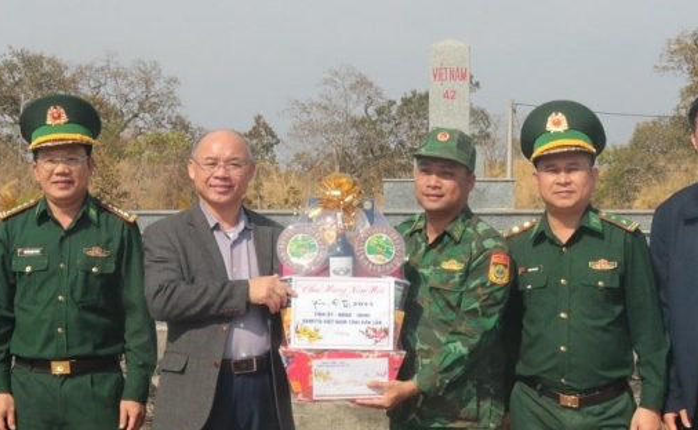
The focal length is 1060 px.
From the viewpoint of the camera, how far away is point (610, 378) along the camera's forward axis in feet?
11.0

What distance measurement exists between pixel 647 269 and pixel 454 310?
62 cm

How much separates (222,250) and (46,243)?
1.89 ft

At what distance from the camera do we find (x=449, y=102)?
13.8 m

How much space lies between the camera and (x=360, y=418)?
5.99 metres

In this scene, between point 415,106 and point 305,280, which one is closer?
point 305,280

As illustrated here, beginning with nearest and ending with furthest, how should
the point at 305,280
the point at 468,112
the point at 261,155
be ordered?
the point at 305,280, the point at 468,112, the point at 261,155

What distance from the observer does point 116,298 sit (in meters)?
3.47

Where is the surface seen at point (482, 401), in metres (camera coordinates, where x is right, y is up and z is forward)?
(0.43, -0.60, 3.44)

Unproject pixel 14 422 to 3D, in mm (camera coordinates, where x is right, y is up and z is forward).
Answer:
(-1100, -682, 3397)

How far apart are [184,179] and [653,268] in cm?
1777

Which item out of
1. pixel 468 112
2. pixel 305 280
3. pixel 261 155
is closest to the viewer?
pixel 305 280

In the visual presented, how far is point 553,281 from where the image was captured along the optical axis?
11.2 feet

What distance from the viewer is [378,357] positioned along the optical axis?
128 inches

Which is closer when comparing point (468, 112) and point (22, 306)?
point (22, 306)

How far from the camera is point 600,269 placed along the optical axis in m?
3.38

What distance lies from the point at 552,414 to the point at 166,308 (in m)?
1.27

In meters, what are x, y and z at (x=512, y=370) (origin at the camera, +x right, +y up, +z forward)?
(0.54, -0.52, 3.56)

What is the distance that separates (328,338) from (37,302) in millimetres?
959

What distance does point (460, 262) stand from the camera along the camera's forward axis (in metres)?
3.40

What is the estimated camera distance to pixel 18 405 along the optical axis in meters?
3.38

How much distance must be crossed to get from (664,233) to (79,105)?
1946mm

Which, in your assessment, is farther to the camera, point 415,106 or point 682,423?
point 415,106
